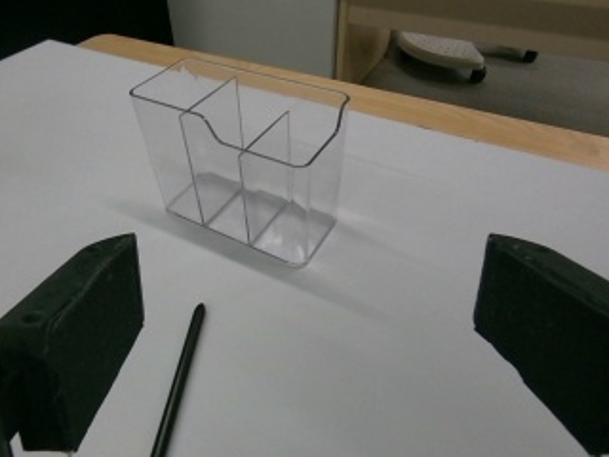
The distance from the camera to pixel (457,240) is 0.305 m.
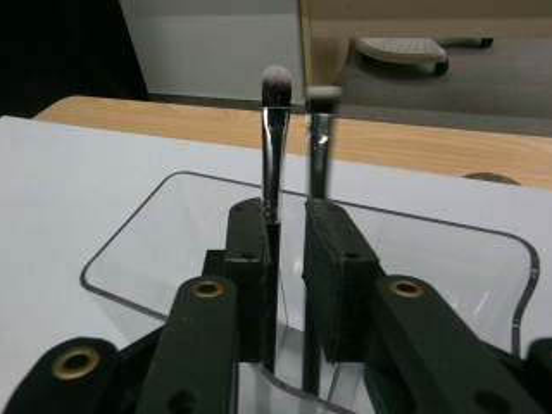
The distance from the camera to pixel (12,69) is 1.147 m.
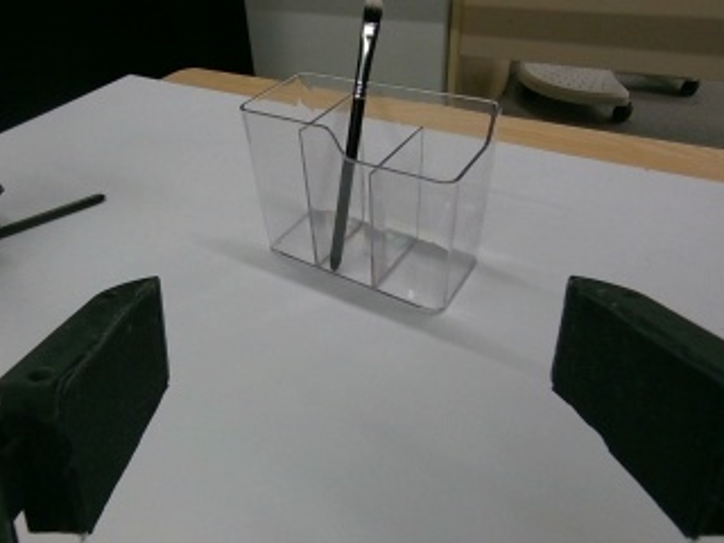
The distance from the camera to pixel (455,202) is 0.232 m.
